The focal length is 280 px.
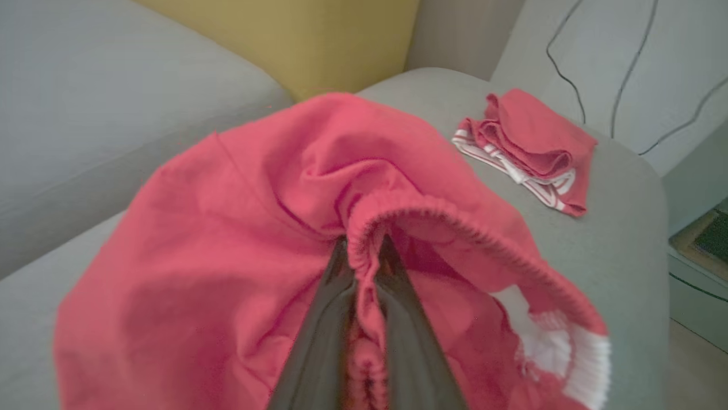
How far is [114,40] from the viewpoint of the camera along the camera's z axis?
0.541m

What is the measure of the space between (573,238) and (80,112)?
67.8cm

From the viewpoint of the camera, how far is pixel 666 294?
29.8 cm

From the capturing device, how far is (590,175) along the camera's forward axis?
40.0cm

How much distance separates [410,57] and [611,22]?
0.499 metres

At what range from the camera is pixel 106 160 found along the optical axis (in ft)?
1.195

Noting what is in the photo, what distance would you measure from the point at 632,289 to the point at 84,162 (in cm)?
67.0

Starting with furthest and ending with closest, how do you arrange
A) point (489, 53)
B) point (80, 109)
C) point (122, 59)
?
point (489, 53)
point (122, 59)
point (80, 109)

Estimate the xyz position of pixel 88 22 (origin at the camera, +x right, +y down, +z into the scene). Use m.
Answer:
(-0.632, -0.418, 0.590)

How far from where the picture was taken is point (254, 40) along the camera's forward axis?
0.645m

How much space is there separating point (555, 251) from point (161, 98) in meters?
0.587

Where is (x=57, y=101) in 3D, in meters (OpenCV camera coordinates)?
(-0.467, -0.157, 0.395)

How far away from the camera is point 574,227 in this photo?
0.324m

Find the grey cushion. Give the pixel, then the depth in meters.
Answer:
(623, 227), 0.346 meters

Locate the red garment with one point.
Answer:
(226, 239)

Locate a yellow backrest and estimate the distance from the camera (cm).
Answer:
[294,37], 55.9 cm

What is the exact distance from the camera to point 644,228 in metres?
0.358

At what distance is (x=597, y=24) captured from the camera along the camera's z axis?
67.3 cm

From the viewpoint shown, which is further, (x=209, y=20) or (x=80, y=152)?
(x=209, y=20)

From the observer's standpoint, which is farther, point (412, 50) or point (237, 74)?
point (412, 50)
